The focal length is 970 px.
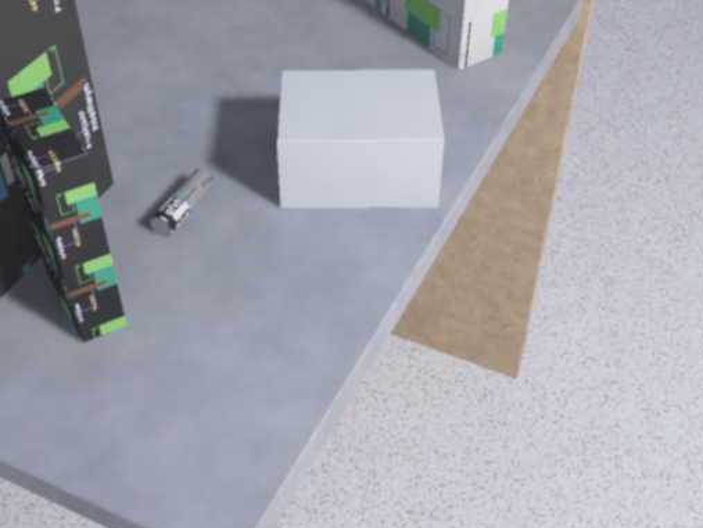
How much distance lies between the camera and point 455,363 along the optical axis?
160.3cm

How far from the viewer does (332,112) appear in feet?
2.691

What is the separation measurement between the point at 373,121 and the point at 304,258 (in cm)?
12.8

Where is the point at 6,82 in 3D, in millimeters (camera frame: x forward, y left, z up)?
(695, 248, 130)

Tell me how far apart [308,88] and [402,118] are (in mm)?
92

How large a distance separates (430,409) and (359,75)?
79.1 centimetres

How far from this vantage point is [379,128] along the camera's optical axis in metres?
0.805

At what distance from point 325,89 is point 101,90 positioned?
26.0 centimetres

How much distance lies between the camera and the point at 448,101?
959 millimetres

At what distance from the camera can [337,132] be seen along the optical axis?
80.1 cm

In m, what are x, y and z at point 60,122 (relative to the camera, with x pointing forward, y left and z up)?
(0.651, 0.196, 0.095)

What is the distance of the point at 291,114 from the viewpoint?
818mm

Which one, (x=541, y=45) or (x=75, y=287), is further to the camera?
(x=541, y=45)

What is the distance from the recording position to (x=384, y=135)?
0.798m

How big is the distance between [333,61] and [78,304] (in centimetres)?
42.7

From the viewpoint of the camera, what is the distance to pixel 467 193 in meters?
0.879

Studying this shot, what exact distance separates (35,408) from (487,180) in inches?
31.55

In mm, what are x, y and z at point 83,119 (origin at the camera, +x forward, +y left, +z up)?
(795, 219, 118)

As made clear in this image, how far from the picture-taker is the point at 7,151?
0.719 metres
